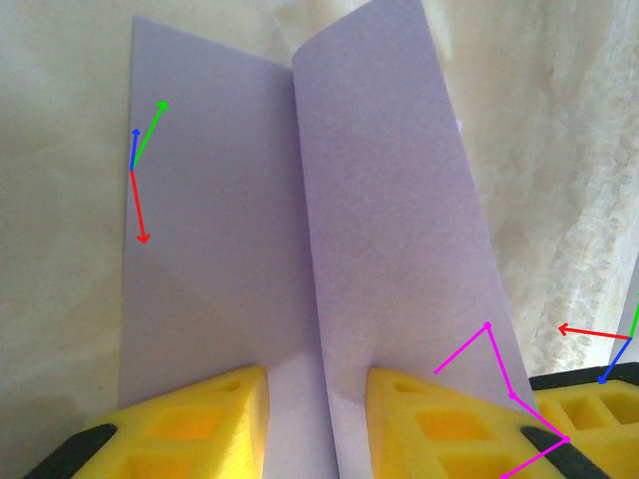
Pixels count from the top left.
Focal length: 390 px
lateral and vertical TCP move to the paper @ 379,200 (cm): 1 to the right, then 4 up
